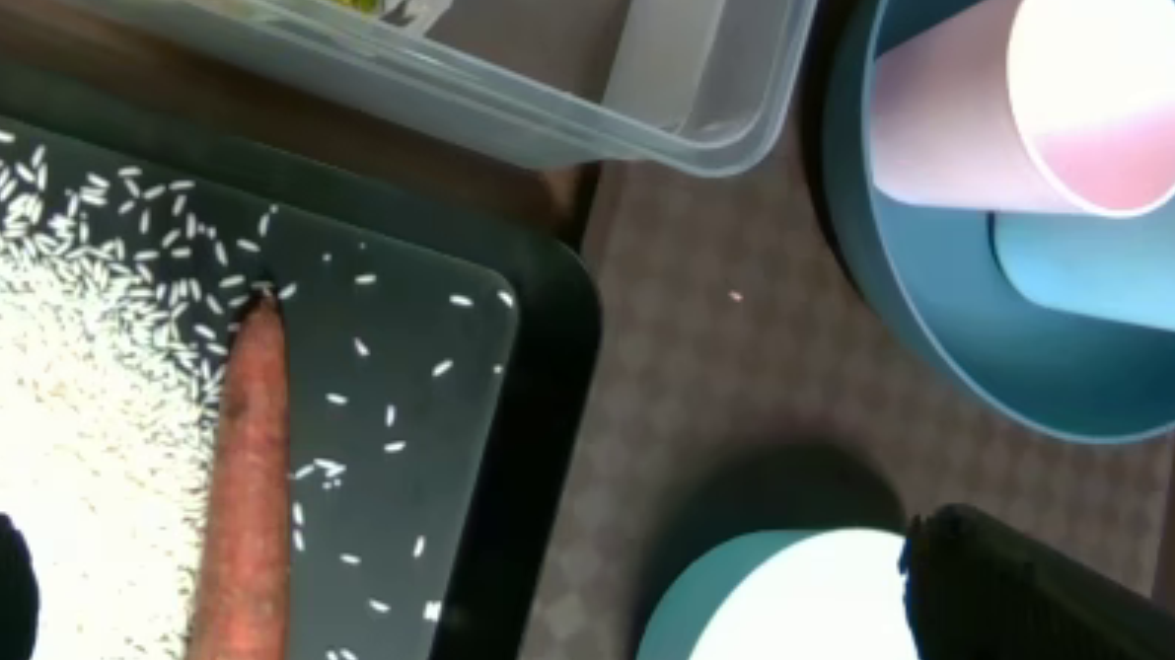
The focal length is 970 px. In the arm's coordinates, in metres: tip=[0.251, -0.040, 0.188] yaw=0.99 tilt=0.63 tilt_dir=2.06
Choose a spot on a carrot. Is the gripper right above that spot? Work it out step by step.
Carrot: pixel (235, 658)
Spot straight below the gripper: (242, 394)
Offset right in the image ≈ -0.001 m
Offset up in the image ≈ -0.068 m
Image right, in the arm's axes = (cos(yaw), sin(yaw)) = (cos(0.99), sin(0.99)) = (0.549, 0.836)
Image up, in the arm's axes = (-sin(yaw), cos(yaw)) = (-0.836, 0.549)
Move = offset right × image right + offset up × image up = -0.001 × (0.549, 0.836) + (-0.068) × (-0.836, 0.549) = (0.056, -0.038) m
Goal = tip + move = (0.251, -0.040) + (0.056, -0.038) = (0.307, -0.078) m
Distance to move = √(0.056² + (-0.038)²) = 0.068 m
Lined up (within 0.02 m)? 0.068 ≥ 0.02, so no
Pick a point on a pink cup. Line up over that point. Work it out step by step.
Pink cup: pixel (1090, 72)
Spot straight below the gripper: (242, 394)
Offset right in the image ≈ 0.250 m
Offset up in the image ≈ 0.100 m
Image right, in the arm's axes = (cos(yaw), sin(yaw)) = (cos(0.99), sin(0.99)) = (0.549, 0.836)
Image up, in the arm's axes = (-sin(yaw), cos(yaw)) = (-0.836, 0.549)
Move = offset right × image right + offset up × image up = 0.250 × (0.549, 0.836) + 0.100 × (-0.836, 0.549) = (0.054, 0.264) m
Goal = tip + move = (0.251, -0.040) + (0.054, 0.264) = (0.305, 0.224) m
Distance to move = √(0.054² + 0.264²) = 0.269 m
Lined up before the move (within 0.02 m)? 0.269 ≥ 0.02, so no
